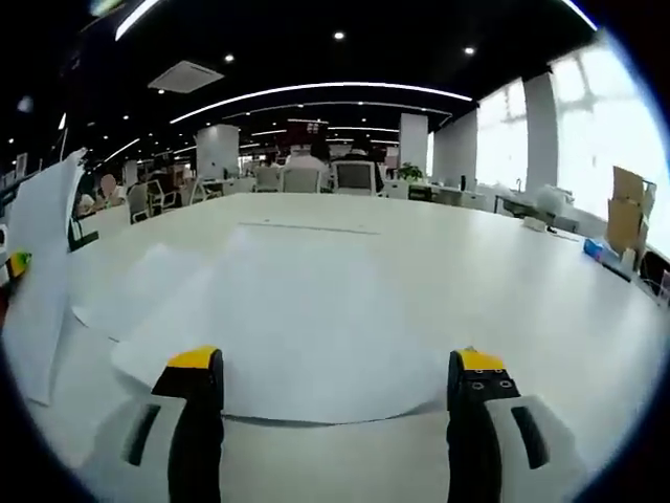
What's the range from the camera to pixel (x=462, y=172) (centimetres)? About 409.7 cm from the camera.
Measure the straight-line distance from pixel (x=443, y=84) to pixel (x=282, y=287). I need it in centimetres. About 461.6 cm, straight-line.
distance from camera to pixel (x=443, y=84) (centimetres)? It's about 281.6 cm away.
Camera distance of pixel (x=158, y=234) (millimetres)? Close to 383 mm.
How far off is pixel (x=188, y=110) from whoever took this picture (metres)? Somewhere near 3.401 m.
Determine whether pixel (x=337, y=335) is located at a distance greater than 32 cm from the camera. no
